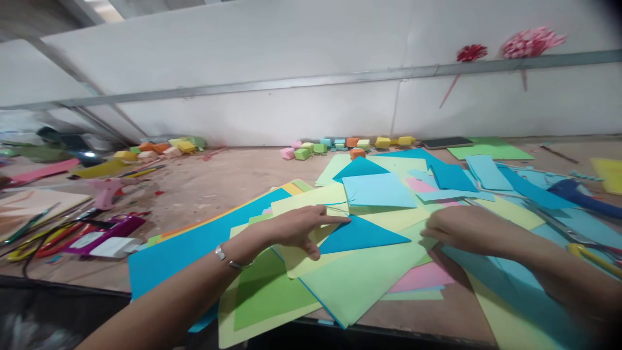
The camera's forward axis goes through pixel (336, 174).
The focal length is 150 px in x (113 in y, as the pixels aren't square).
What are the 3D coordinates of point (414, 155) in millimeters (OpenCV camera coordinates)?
(262, -85, 515)

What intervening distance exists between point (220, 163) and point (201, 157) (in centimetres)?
15.9

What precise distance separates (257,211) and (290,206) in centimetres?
7.8

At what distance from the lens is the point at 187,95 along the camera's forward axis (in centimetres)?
53.9

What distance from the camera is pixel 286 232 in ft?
0.739

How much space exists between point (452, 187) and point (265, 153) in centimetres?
64.8

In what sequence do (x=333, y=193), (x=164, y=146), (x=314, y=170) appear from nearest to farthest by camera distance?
(x=333, y=193)
(x=314, y=170)
(x=164, y=146)

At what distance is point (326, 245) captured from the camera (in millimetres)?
277

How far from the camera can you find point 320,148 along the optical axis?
562 mm

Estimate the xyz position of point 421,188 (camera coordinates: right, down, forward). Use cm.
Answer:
(20.7, 4.2, 37.9)

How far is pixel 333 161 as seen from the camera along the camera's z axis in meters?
0.522

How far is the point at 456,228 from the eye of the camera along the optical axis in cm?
19.5

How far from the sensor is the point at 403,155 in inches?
20.66

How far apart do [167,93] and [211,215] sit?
0.599 meters

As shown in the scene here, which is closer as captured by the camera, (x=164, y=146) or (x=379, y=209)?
(x=379, y=209)

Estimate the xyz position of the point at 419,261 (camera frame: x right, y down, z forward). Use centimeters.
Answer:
(13.2, 18.1, 24.5)

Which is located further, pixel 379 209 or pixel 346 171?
pixel 346 171

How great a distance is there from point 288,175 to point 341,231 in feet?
0.948

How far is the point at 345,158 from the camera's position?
1.763ft

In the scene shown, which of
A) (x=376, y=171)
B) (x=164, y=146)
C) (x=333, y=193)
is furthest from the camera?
(x=164, y=146)

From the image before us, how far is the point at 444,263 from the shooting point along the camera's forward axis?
242 millimetres

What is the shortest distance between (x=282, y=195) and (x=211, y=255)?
8.70 inches

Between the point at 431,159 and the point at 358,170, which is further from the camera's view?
the point at 431,159
